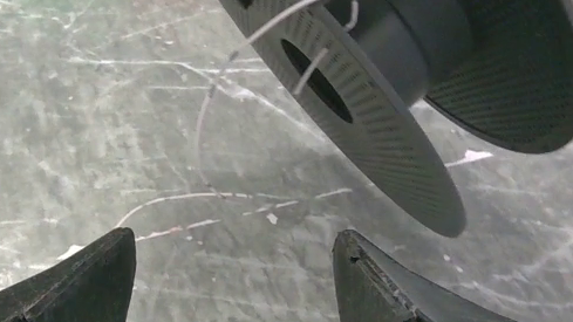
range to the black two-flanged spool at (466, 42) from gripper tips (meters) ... 0.151
